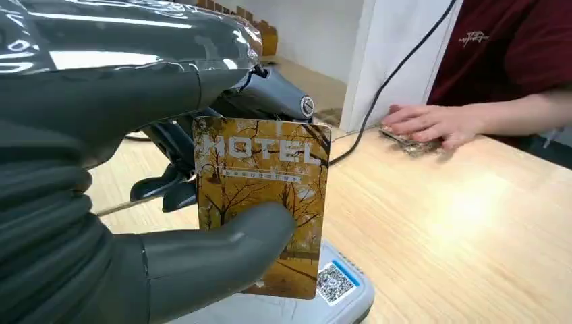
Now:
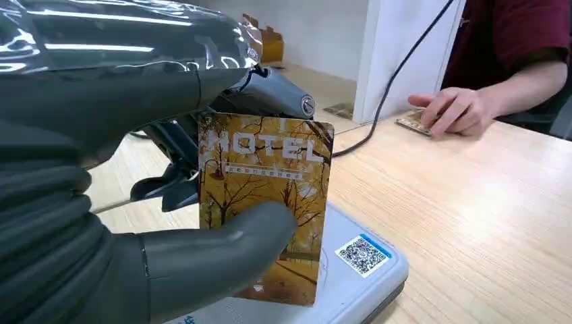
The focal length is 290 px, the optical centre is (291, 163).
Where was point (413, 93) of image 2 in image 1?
[401, 104]
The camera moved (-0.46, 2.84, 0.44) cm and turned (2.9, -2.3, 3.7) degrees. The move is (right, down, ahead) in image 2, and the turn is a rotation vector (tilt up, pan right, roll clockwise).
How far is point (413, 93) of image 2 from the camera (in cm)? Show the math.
In image 1: (401, 104)
Lens distortion: small
With the camera's turn undone = (401, 104) rotated by (-2.9, 2.3, -3.7) degrees = (410, 111)
Parallax in y = 111 - 93 = 18 px
Pixels from centre = 111 - 163 = -52 px
Depth = (focal length * move down - pixels from centre * move ahead) / parallax = (290 * 2.84 - (-52) * 0.44) / 18 = (823.6 - (-22.88)) / 18 = 846.48 / 18 = 47.0 cm
